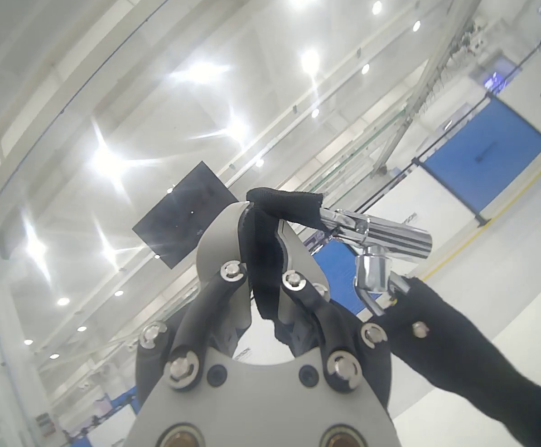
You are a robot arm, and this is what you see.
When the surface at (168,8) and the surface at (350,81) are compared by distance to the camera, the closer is the surface at (168,8).
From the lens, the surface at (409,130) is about 17.9 feet away.
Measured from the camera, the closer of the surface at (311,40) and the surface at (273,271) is the surface at (273,271).
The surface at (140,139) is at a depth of 12.3 feet.
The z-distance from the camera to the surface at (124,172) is 12.8 feet.
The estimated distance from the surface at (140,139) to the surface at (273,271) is 14.9 feet.
